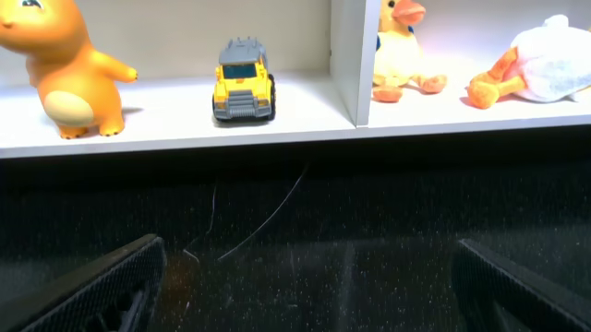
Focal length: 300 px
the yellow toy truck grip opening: 2.2 inches
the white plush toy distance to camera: 11.7 inches
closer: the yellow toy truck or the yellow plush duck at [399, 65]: the yellow toy truck
